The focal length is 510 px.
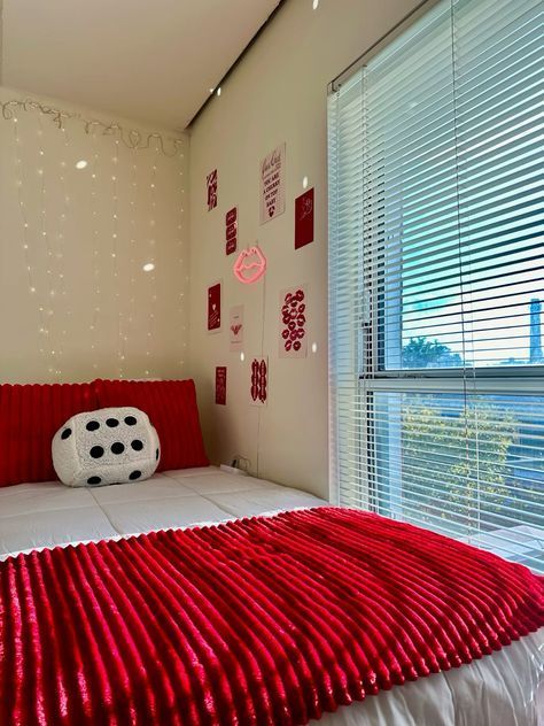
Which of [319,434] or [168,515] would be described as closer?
[168,515]

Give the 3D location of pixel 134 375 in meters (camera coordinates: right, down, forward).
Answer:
(-0.73, 0.06, 2.72)

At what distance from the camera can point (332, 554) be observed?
103cm

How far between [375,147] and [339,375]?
2.32ft

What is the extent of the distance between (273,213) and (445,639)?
1.62 meters

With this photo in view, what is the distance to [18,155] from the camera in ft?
8.13

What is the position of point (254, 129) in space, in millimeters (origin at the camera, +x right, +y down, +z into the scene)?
(-76, -1004, 2201)

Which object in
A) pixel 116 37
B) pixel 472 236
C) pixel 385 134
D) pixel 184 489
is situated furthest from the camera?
pixel 116 37

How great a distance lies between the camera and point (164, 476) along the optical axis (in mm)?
2068

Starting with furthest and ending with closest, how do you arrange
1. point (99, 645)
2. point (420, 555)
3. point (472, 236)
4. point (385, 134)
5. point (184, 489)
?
point (184, 489) → point (385, 134) → point (472, 236) → point (420, 555) → point (99, 645)

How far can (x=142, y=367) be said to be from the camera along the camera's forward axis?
9.01 ft

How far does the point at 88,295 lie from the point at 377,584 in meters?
2.19

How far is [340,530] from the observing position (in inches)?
46.8

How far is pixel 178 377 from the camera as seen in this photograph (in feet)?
9.34

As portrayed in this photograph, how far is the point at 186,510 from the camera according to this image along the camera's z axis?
148cm

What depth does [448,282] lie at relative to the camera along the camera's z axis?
1303mm

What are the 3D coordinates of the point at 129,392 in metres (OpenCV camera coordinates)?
(-0.61, 0.13, 2.20)

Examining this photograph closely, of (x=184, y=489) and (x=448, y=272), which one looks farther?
(x=184, y=489)

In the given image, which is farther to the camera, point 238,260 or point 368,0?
point 238,260

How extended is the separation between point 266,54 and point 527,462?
1871 millimetres

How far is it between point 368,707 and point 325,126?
1.64m

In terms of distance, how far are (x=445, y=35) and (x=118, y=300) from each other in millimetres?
1932

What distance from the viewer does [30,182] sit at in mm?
2498
